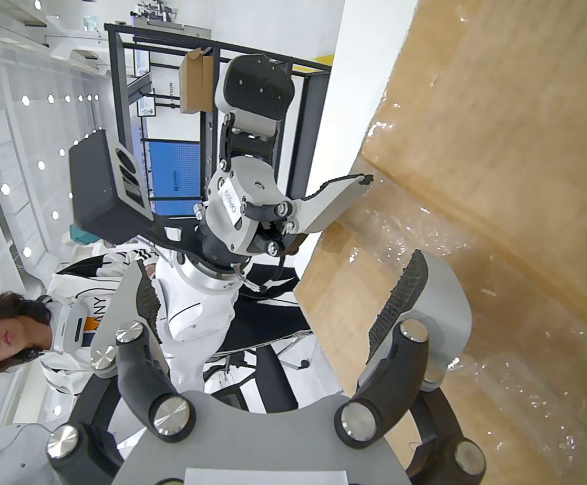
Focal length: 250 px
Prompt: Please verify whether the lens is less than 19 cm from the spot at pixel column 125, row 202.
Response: yes

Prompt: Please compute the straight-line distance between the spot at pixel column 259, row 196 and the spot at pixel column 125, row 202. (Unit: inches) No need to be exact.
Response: It comes to 3 in.

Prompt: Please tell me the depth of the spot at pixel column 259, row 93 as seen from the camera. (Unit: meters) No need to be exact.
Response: Close to 0.19 m.

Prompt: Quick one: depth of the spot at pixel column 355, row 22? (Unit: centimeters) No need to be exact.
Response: About 35 cm.

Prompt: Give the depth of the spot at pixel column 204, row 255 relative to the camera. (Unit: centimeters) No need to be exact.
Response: The spot at pixel column 204, row 255 sits about 22 cm away.

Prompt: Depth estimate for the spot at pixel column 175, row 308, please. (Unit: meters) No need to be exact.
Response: Looks like 0.26 m.

